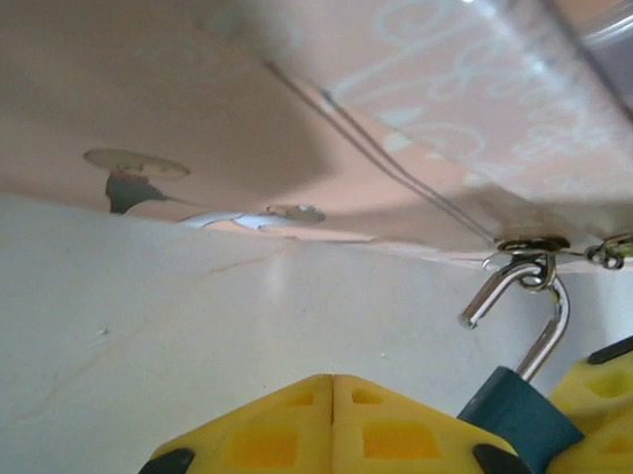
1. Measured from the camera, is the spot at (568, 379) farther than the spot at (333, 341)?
no
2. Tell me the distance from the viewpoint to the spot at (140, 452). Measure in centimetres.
9.2
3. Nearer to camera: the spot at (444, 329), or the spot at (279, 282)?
spot at (279, 282)
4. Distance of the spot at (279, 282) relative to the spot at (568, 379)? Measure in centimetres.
7.6
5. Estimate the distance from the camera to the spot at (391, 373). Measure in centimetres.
15.1
